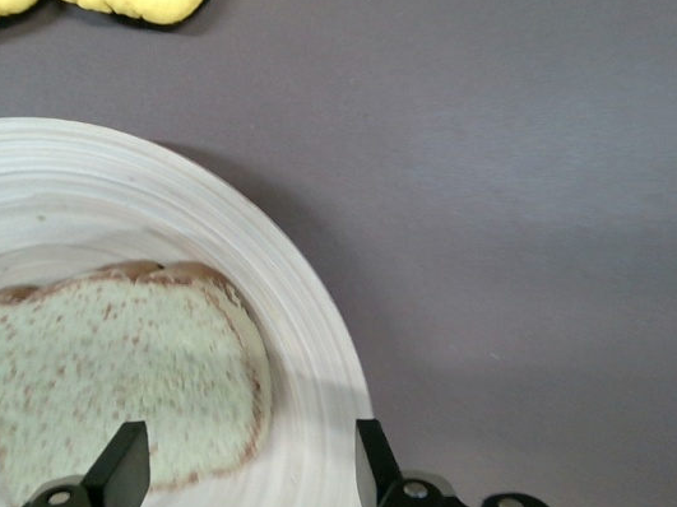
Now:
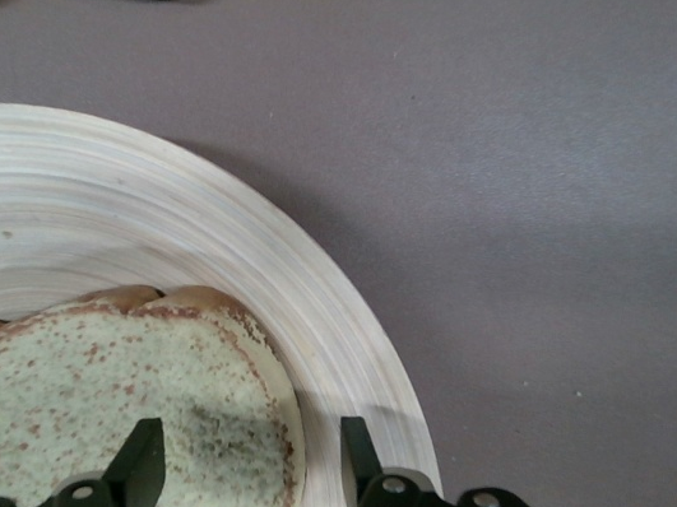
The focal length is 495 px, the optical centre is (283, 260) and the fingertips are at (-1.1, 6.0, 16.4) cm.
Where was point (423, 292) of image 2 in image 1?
[371, 271]
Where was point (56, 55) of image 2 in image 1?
[80, 74]
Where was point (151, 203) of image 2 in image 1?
[155, 196]
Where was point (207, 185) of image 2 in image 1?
[198, 183]
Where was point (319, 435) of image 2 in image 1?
[282, 379]
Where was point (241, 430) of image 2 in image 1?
[221, 371]
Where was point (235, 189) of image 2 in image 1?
[219, 187]
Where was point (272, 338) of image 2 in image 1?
[247, 302]
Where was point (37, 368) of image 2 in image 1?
[64, 322]
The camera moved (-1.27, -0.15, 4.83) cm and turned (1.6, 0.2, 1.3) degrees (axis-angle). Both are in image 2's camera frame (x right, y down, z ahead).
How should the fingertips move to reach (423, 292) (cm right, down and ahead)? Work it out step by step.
Same point in image 1: (371, 271)
Lens distortion: small
Corrected for the turn = (371, 271) rotated by (-1.6, -0.2, -1.3) degrees = (370, 283)
Parallax in x = 370 - 423 = -53 px
Pixels from centre = 370 - 283 = 87 px
Depth = (focal length * move right - pixels from centre * move ahead) / parallax = (495 * (-1.27) - 87 * 4.83) / (-53) = (-628.65 - 420.21) / (-53) = -1048.86 / (-53) = 19.8 cm
Right of the camera = (x - centre x) * depth / focal length = (423 - 283) * 19.8 / 495 = 5.6 cm
Down from the camera = (y - centre y) * depth / focal length = (292 - 260) * 19.8 / 495 = 1.3 cm
From the fingertips = (right, down, depth) - fingertips = (5.6, 1.3, 19.8) - (-1.1, 6.0, 16.4) = (6.7, -4.7, 3.4) cm
Between the fingers? no
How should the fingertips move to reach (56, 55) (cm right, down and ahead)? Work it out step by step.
Same point in image 1: (80, 74)
Lens distortion: small
Corrected for the turn = (80, 74) rotated by (-1.6, -0.2, -1.3) degrees = (76, 94)
Parallax in y = 94 - 55 = 39 px
Pixels from centre = 94 - 260 = -166 px
Depth = (focal length * move down - pixels from centre * move ahead) / parallax = (495 * (-0.15) - (-166) * 4.83) / 39 = (-74.25 - (-801.78)) / 39 = 727.53 / 39 = 18.7 cm
Right of the camera: about -8.7 cm
Down from the camera: about -7.9 cm
From the fingertips = (right, down, depth) - fingertips = (-8.7, -7.9, 18.7) - (-1.1, 6.0, 16.4) = (-7.6, -13.9, 2.3) cm
Between the fingers? no
